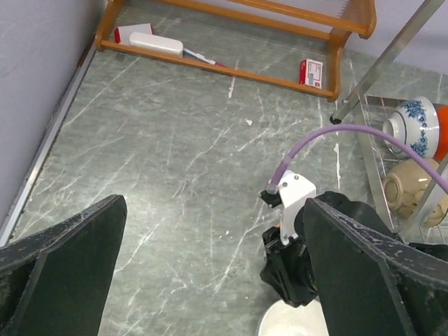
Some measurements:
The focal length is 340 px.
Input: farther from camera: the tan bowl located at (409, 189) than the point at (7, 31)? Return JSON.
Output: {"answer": true}
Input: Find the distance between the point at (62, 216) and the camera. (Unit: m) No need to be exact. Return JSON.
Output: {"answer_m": 0.52}
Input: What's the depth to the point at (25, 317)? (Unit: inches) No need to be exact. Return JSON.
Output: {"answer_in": 3}
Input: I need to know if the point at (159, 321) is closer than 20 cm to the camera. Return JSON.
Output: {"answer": false}
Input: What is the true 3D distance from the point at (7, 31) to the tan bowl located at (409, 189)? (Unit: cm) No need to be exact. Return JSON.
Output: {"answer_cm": 60}
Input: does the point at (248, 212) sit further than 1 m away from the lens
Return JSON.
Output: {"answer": false}
